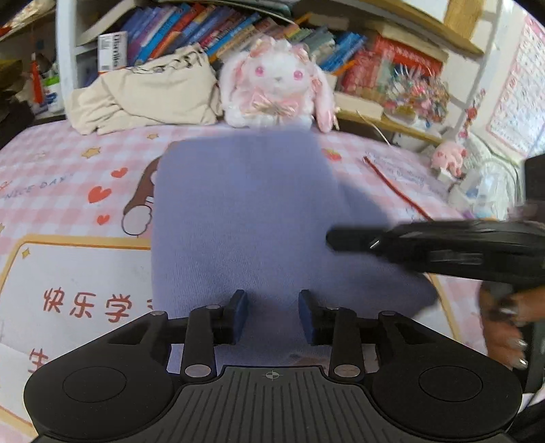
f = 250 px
Q1. What depth does the camera see the spot at pixel <188, 79> at? Answer in centimeters.
A1. 40.2 centimeters

Q2. Camera distance of the spot at pixel <439, 235>? Answer in centimeters.
A2. 10.4 centimeters

Q3. Find the distance between the spot at pixel <355, 358> and the camera. Answer in centimeters.
A3. 6.5 centimeters

